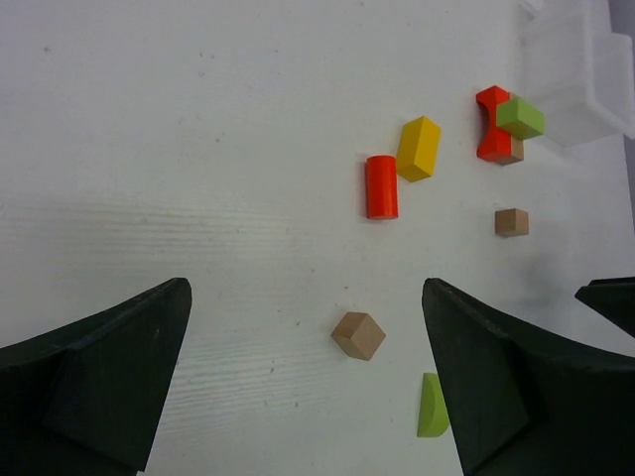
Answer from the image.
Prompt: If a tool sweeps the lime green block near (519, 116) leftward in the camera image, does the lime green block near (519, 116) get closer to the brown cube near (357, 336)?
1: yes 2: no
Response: 1

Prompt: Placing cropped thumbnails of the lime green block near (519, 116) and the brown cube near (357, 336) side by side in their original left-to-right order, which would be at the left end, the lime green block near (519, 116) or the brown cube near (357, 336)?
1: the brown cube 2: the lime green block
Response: 1

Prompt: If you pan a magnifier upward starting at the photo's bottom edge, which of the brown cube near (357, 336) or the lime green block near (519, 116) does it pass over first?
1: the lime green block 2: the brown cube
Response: 2

